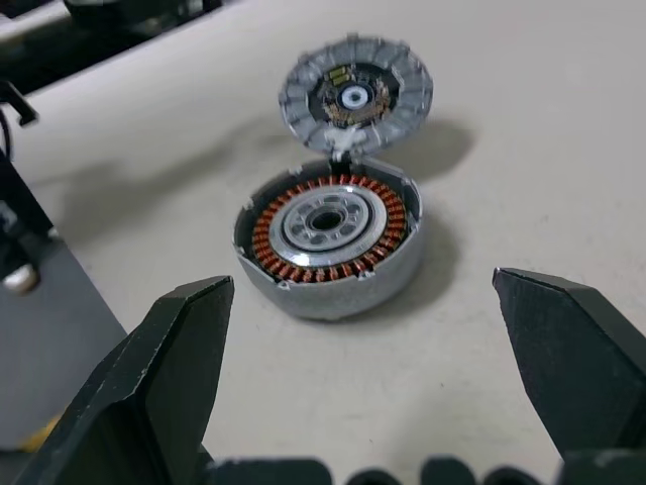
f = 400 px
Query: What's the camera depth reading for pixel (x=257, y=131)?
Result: 321 mm or so.
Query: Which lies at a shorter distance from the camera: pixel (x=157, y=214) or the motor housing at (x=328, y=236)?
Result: The motor housing at (x=328, y=236).
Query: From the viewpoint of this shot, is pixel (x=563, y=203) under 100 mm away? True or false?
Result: false
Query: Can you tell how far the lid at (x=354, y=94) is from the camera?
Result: Roughly 240 mm from the viewpoint.
